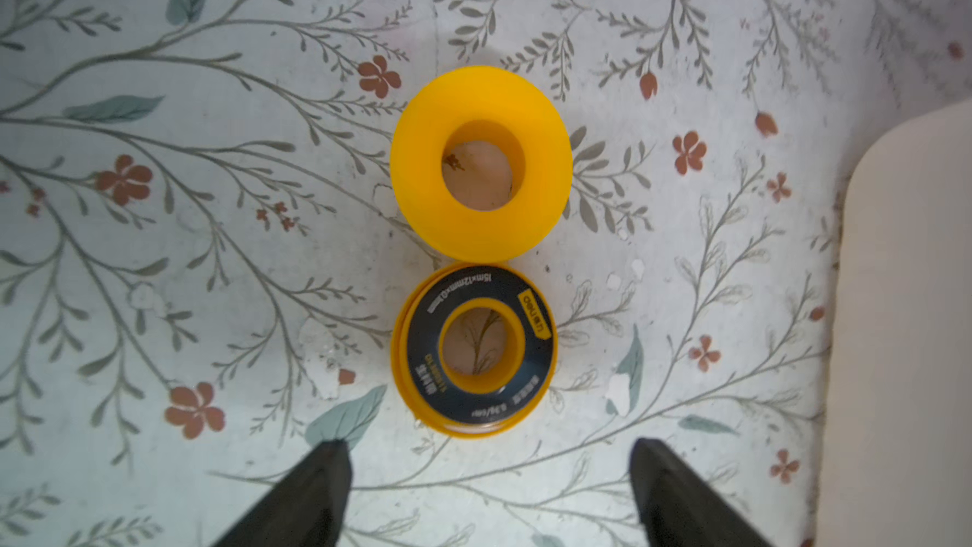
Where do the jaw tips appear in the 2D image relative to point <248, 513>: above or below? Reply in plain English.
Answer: The jaw tips appear above point <248, 513> in the 2D image.
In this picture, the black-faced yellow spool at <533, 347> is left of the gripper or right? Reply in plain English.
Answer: To reach the black-faced yellow spool at <533, 347>, the hand has to go right.
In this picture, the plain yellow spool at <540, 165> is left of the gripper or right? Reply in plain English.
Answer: To reach the plain yellow spool at <540, 165>, the hand has to go right.
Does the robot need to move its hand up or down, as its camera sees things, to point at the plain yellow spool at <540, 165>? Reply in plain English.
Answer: To be aimed dead at the plain yellow spool at <540, 165>, I should move in my camera view up.
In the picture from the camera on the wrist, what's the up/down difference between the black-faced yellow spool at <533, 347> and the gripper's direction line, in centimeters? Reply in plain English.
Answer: The up/down move of the end effector in its own frame that lines it up with the black-faced yellow spool at <533, 347> is 0.4 cm up.
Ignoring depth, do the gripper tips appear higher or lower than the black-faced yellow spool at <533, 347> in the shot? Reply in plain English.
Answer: In the shot, the gripper tips appear lower than the black-faced yellow spool at <533, 347>.
